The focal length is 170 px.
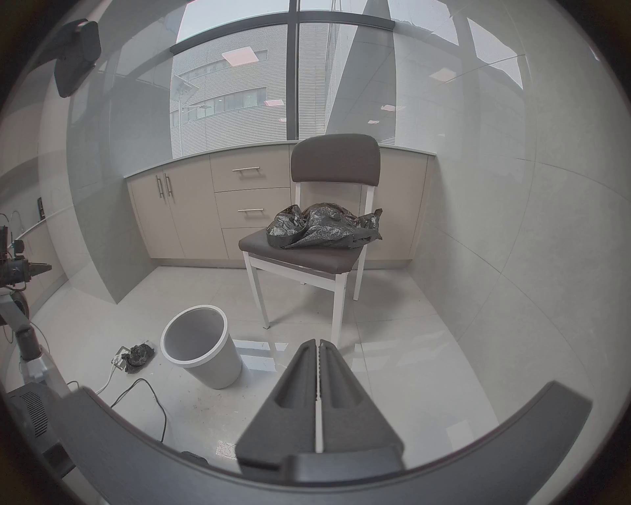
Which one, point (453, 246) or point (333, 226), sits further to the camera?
point (453, 246)

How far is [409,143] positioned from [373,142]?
69.1cm

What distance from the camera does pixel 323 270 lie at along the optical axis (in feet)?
1.34

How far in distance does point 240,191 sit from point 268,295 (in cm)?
59.8

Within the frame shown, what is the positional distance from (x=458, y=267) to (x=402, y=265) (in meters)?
0.50

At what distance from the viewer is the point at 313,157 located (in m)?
0.66

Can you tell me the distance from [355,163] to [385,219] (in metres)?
0.44

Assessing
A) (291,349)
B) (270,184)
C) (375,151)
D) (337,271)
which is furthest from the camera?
(270,184)

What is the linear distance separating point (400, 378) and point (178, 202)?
4.814 feet

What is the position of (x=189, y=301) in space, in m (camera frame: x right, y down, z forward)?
(-0.752, 0.291, 0.848)

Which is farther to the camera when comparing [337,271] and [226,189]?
[226,189]

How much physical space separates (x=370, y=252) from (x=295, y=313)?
57.9cm

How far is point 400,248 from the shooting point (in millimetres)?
1017

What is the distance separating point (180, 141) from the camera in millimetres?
1113

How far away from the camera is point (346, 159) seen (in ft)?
2.01

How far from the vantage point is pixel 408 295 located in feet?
3.02

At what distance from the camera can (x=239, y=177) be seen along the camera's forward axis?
82.2cm

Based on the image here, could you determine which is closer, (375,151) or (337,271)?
(337,271)

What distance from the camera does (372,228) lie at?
0.52 meters

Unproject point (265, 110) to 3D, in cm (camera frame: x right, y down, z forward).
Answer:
(-38.8, -109.1, 104.5)

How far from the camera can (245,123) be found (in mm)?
1089

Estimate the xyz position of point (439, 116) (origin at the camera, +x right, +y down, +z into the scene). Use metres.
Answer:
(0.649, -0.713, 0.618)

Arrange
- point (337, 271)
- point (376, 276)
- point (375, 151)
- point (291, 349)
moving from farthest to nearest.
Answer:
point (376, 276), point (291, 349), point (375, 151), point (337, 271)
